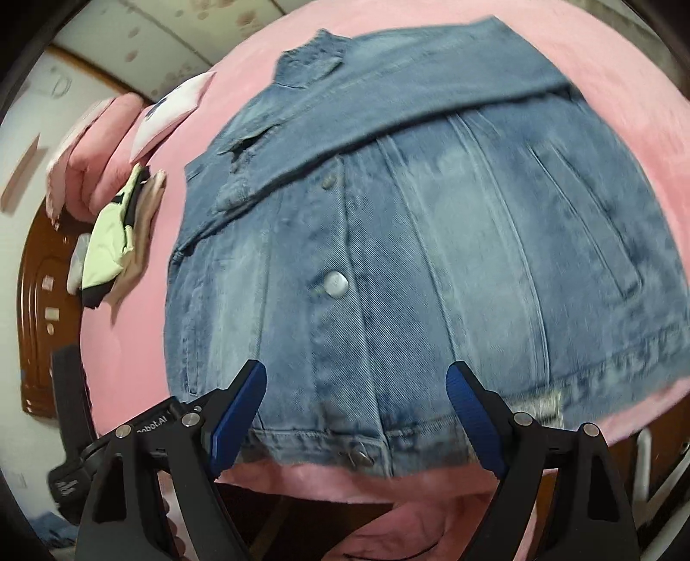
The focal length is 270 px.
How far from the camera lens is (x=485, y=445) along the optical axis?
0.235 feet

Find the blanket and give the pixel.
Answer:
(130, 345)

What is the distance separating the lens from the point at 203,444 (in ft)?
0.208

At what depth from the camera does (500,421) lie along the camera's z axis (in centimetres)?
7.1
